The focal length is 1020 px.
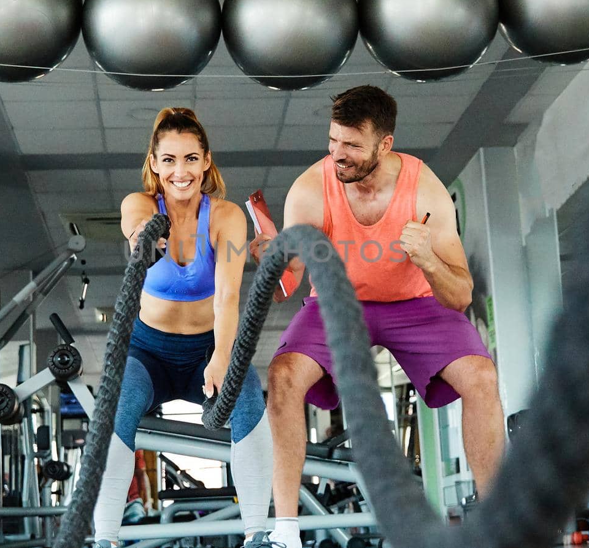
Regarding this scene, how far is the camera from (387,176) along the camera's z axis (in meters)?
2.61

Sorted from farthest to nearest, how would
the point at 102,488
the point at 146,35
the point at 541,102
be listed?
the point at 541,102 → the point at 146,35 → the point at 102,488

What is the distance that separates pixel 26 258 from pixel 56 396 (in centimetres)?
229

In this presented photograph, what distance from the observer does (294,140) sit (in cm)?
611

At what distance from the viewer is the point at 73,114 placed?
5511 millimetres

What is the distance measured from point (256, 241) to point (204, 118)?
11.4ft

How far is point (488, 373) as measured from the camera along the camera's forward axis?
2385mm

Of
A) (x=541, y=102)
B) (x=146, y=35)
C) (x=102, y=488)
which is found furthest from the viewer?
(x=541, y=102)

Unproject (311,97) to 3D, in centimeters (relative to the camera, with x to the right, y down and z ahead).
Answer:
(9, -94, 543)

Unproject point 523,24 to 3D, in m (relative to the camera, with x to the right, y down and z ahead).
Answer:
(0.74, -0.81, 3.29)

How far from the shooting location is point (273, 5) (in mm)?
3153

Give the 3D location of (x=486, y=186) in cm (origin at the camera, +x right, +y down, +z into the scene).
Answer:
(121, -55, 645)

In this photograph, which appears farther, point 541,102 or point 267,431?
point 541,102

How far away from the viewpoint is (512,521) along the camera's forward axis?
0.36 meters

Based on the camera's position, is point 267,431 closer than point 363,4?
Yes

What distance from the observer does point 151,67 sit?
10.5 ft

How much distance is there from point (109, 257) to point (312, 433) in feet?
27.8

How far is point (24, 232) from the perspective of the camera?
7758 mm

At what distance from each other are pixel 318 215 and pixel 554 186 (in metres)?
3.45

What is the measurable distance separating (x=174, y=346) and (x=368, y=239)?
535mm

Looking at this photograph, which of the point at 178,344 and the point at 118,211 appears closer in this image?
the point at 178,344

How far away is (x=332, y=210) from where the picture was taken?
8.36ft

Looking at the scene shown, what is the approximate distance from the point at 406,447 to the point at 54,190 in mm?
4344
